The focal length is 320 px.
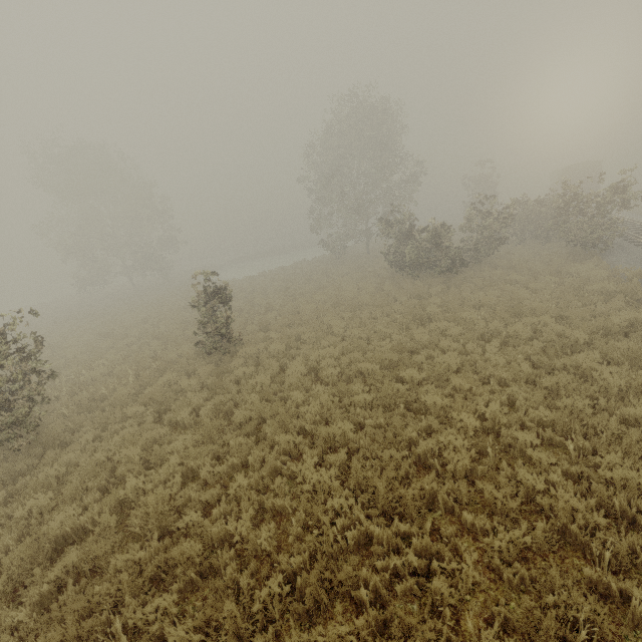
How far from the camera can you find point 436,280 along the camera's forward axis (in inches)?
706

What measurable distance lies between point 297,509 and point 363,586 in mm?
1687

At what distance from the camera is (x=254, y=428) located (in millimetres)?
7887

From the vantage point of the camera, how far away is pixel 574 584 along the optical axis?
3943 mm

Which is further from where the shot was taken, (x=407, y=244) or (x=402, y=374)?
(x=407, y=244)

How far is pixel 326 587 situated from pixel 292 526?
4.69 feet

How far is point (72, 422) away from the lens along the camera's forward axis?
9.58 m

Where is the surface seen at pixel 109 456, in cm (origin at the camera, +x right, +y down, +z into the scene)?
(-515, 332, 784)

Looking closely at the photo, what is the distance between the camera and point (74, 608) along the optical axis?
14.3 ft

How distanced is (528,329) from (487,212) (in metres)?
12.1

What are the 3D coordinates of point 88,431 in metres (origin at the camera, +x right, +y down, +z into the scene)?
(-6.56, 3.13, 9.06)

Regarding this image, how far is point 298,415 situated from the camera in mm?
8367

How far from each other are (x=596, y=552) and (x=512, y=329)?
6693 millimetres

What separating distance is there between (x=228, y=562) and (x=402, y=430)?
403 centimetres

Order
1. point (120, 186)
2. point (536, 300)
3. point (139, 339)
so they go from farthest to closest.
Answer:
point (120, 186), point (139, 339), point (536, 300)

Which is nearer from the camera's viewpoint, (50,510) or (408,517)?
(408,517)

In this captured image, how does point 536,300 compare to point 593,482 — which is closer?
point 593,482

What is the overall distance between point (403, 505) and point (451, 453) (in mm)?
1234

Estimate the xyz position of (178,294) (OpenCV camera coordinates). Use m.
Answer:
(-13.83, -2.57, 31.06)

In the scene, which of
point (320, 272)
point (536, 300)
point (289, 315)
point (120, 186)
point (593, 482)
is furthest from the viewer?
point (120, 186)
